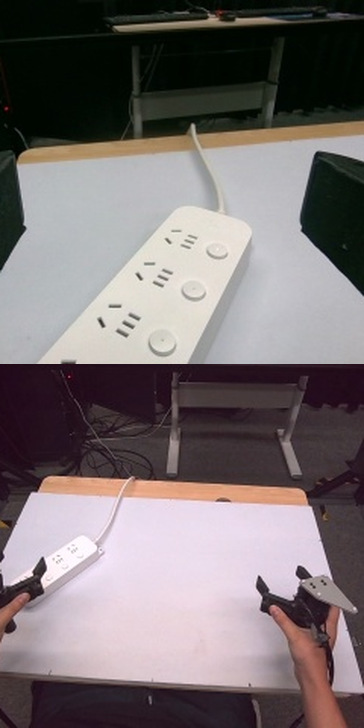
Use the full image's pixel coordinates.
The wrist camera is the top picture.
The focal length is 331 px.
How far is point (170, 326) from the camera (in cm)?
18.7
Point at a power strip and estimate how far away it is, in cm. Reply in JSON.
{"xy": [158, 302], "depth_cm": 20.3}
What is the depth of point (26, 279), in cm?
26.7
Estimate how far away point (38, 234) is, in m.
0.32
